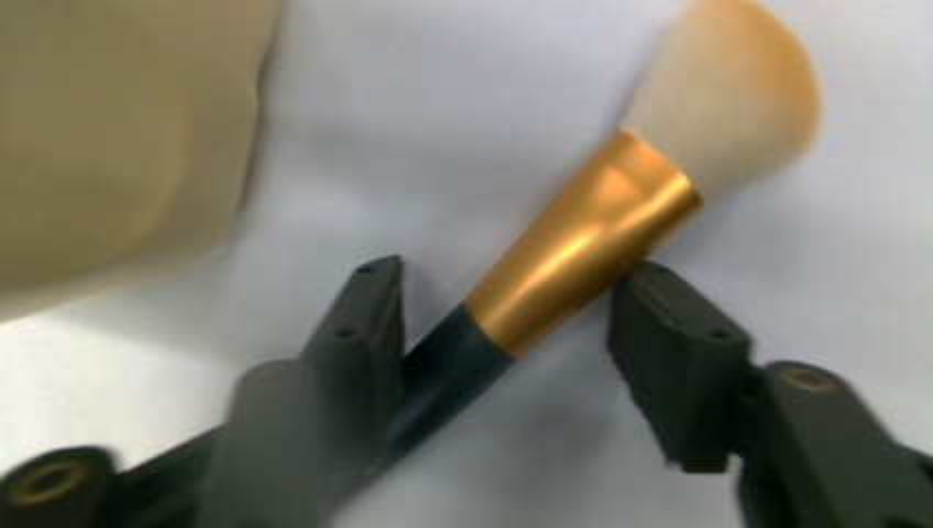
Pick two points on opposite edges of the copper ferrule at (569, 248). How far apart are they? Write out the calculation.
Physical span ≈ 4.3 cm
Edges: (482, 326), (668, 161)
Apparent span = √((668 − 482)² + (326 − 161)²) = 249 px
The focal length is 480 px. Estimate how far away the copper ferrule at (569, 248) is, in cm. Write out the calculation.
Depth = focal length × physical span / apparent span = 480 × 4.3 / 249 = 8.3 cm
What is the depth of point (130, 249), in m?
0.078
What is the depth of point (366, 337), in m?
0.067
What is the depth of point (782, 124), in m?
0.097
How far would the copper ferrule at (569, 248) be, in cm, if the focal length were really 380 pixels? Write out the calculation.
Depth = focal length × physical span / apparent span = 380 × 4.3 / 249 = 6.6 cm
